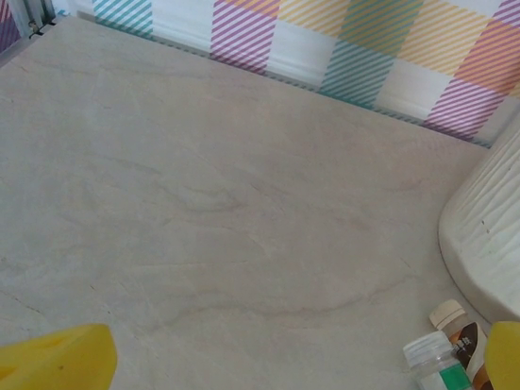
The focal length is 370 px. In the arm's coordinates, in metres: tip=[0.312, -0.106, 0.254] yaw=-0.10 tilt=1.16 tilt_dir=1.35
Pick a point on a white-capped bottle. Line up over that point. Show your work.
White-capped bottle: at (436, 366)
Spot straight below the gripper: below the picture
Offset right in the picture ≈ 0.172 m
Offset up in the picture ≈ 0.056 m
Picture right, in the arm's axes = (cos(yaw), sin(yaw)) = (cos(-0.10), sin(-0.10)) = (0.995, -0.100)
Picture up, in the arm's axes = (-sin(yaw), cos(yaw)) = (0.100, 0.995)
Move = offset right × picture right + offset up × picture up = 0.172 × (0.995, -0.100) + 0.056 × (0.100, 0.995) = (0.177, 0.039) m
New position = tip + move = (0.312, -0.106) + (0.177, 0.039) = (0.489, -0.067) m
Length of the move = √(0.177² + 0.039²) = 0.181 m
Lined up already (within 0.02 m)? 0.181 ≥ 0.02, so no
